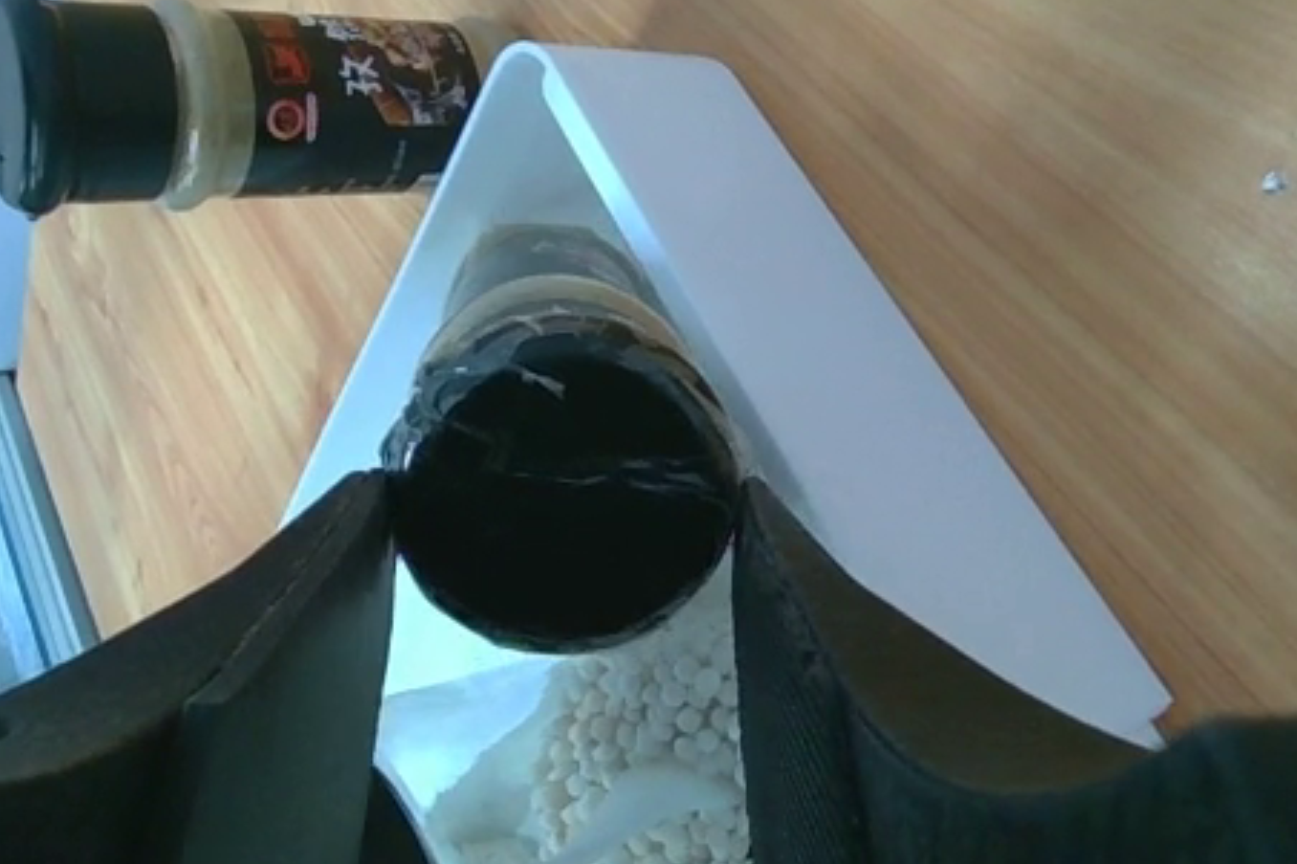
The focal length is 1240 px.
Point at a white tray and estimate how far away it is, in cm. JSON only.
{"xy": [615, 139], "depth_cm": 19.0}
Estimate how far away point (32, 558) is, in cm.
70.3
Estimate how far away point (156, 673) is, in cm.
8.5
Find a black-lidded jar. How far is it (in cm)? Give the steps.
Pixel: (167, 101)
Endpoints: (234, 194), (245, 13)
Apparent size = sqrt((245 - 234)**2 + (194 - 13)**2) = 181 px
True size ~ 3.4 cm
Distance = focal length * true size / apparent size = 1240 * 3.4 / 181 = 23.3 cm
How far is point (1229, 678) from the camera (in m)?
0.16
